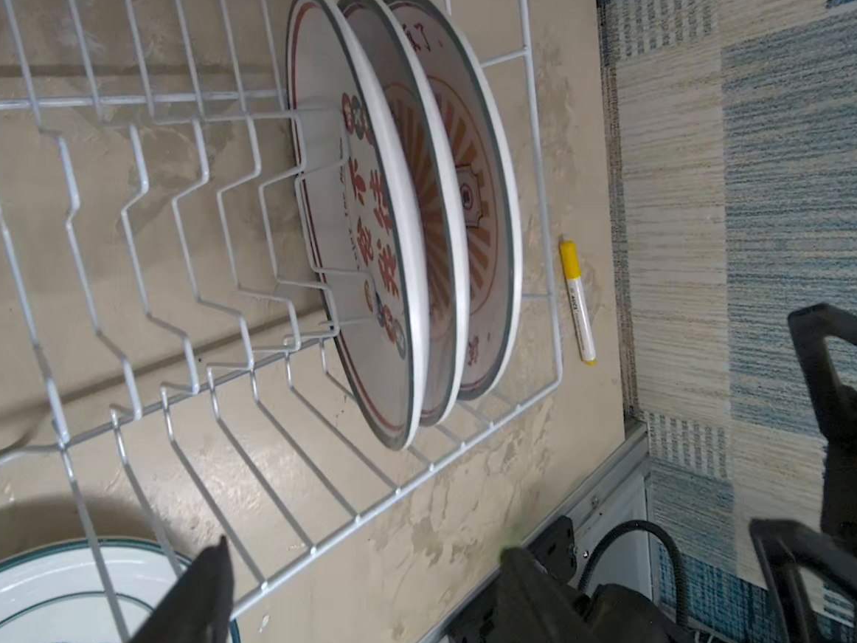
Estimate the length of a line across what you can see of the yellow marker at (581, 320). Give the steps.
True size ≈ 14.1 cm
Endpoints: (565, 240), (590, 364)
Apparent size = sqrt((590 - 565)^2 + (364 - 240)^2) = 126 px
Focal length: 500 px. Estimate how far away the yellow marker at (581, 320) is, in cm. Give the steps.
Distance from the camera = focal length * true size / apparent size = 500 * 14.1 / 126 = 56.0 cm
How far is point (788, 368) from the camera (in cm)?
54.5
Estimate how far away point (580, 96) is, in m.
0.54
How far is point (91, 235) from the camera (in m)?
0.26
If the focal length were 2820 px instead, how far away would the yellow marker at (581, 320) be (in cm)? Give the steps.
Distance from the camera = focal length * true size / apparent size = 2820 * 14.1 / 126 = 315.6 cm
